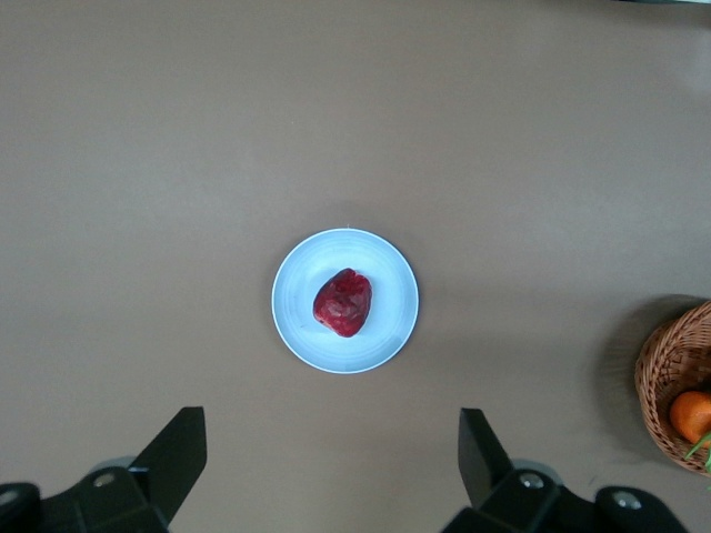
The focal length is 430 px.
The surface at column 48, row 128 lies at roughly 0.59 meters from the camera.
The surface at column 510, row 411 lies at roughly 0.62 meters from the camera.
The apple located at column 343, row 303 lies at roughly 0.50 meters from the camera.
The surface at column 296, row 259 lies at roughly 0.59 meters from the camera.
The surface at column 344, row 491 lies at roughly 0.63 meters from the camera.
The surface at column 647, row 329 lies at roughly 0.62 meters from the camera.
